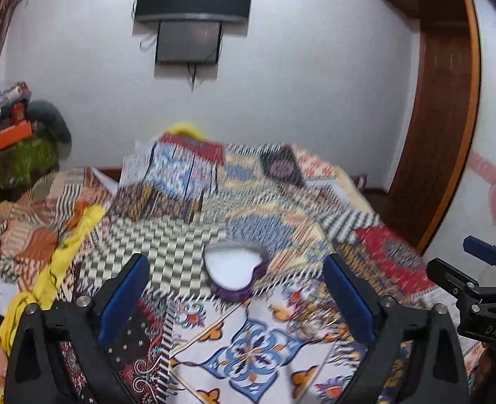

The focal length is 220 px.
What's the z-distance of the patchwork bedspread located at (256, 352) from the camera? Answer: 18.3 cm
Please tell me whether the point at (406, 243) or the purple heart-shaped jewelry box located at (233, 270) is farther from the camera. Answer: the point at (406, 243)
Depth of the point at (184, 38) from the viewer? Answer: 99.9 cm
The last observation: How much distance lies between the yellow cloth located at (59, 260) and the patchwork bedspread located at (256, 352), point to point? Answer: 39.6 cm
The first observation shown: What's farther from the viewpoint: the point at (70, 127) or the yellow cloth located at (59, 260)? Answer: the point at (70, 127)
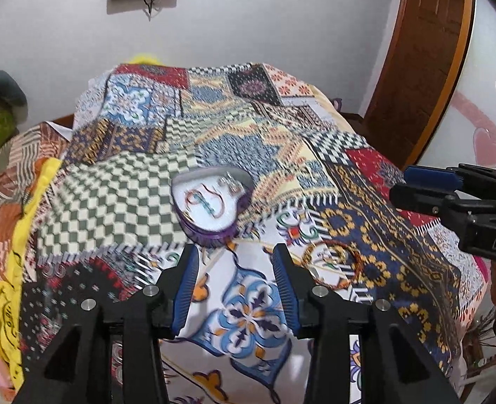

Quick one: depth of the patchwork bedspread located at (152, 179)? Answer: 27.9 cm
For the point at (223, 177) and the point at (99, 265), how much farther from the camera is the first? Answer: 7.8 cm
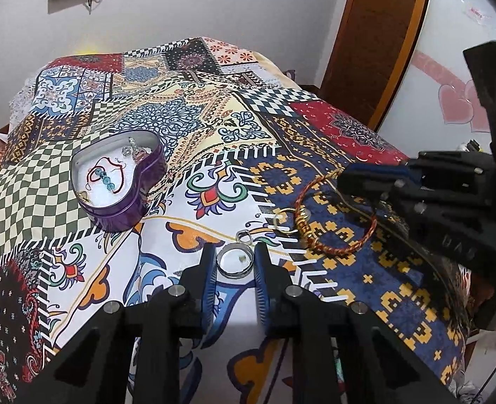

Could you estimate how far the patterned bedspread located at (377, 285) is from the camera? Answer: 10.4 cm
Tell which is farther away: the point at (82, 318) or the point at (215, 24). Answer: the point at (215, 24)
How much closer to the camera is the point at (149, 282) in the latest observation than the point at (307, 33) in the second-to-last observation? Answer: 108.9 cm
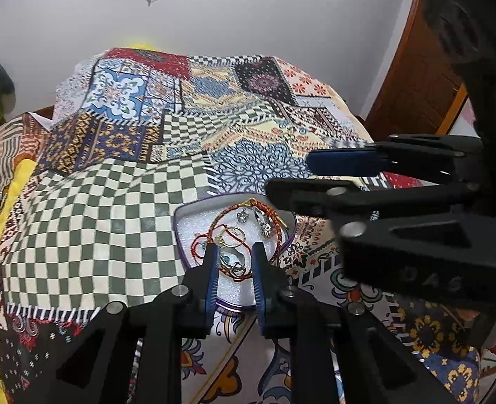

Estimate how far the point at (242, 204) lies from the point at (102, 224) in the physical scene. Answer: 13.1 cm
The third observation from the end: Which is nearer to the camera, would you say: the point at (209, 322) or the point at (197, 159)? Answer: the point at (209, 322)
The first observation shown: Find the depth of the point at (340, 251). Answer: 34.7 cm
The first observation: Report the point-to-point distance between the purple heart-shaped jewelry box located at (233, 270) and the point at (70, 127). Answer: 164.8 cm
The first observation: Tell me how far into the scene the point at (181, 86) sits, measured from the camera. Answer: 121.8 cm
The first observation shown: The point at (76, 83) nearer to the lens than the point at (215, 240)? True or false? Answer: false
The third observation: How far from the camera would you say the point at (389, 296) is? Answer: 9.6 cm
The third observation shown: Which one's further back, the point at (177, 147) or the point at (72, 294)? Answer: the point at (177, 147)
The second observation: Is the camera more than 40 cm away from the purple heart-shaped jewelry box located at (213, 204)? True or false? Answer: false
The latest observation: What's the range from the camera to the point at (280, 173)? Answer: 24.7 cm
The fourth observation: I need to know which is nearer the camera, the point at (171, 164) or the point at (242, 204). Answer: the point at (242, 204)
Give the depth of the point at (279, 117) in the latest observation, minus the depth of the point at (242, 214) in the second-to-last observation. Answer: 18.6 cm
